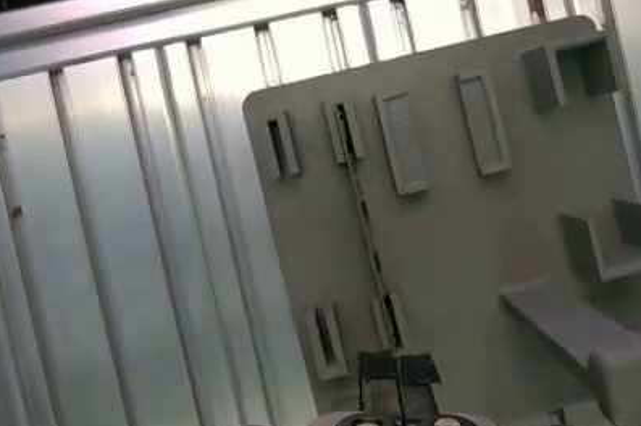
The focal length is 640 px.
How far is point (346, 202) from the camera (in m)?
0.360
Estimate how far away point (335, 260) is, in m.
0.360
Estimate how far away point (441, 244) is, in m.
0.362
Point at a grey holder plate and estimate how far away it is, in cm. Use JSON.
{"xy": [520, 247], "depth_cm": 36.4}
